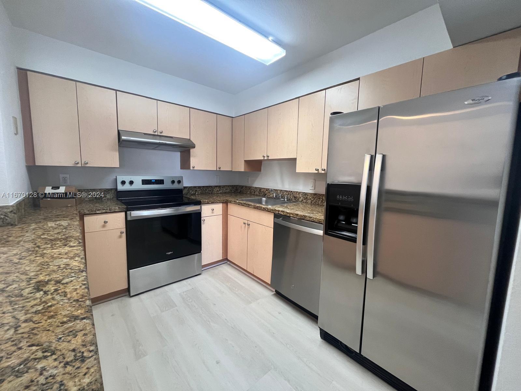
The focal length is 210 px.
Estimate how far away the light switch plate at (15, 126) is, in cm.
158.5
